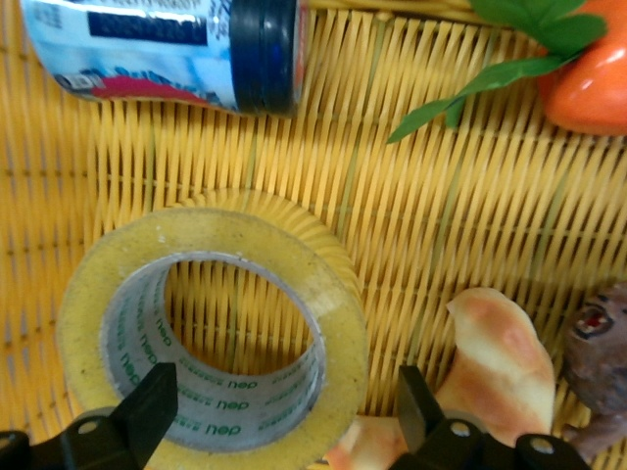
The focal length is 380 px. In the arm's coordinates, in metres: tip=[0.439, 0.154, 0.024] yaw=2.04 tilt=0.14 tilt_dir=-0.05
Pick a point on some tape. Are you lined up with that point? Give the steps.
Tape: pixel (277, 420)
Going straight down, the gripper lands at: (296, 347)
Offset right in the picture ≈ -0.004 m
Offset up in the picture ≈ -0.012 m
Picture right, in the arm's axes = (cos(yaw), sin(yaw)) = (cos(2.04), sin(2.04)) = (-0.452, 0.892)
Picture up, in the arm's axes = (-sin(yaw), cos(yaw)) = (-0.892, -0.452)
Move = offset right × picture right + offset up × picture up = -0.004 × (-0.452, 0.892) + (-0.012) × (-0.892, -0.452) = (0.013, 0.002) m
Target = tip + move = (0.439, 0.154) + (0.013, 0.002) = (0.452, 0.156) m
Distance to move = √(0.013² + 0.002²) = 0.013 m
Lined up (within 0.02 m)? 0.013 < 0.02, so yes
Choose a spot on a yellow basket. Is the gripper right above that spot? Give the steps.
Yellow basket: pixel (506, 203)
Going straight down, the gripper lands at: (296, 347)
Offset right in the picture ≈ 0.092 m
Offset up in the picture ≈ 0.071 m
Picture right, in the arm's axes = (cos(yaw), sin(yaw)) = (cos(2.04), sin(2.04)) = (-0.452, 0.892)
Picture up, in the arm's axes = (-sin(yaw), cos(yaw)) = (-0.892, -0.452)
Move = offset right × picture right + offset up × picture up = 0.092 × (-0.452, 0.892) + 0.071 × (-0.892, -0.452) = (-0.105, 0.050) m
Target = tip + move = (0.439, 0.154) + (-0.105, 0.050) = (0.334, 0.204) m
Distance to move = √((-0.105)² + 0.050²) = 0.116 m
Lined up (within 0.02 m)? 0.116 ≥ 0.02, so no
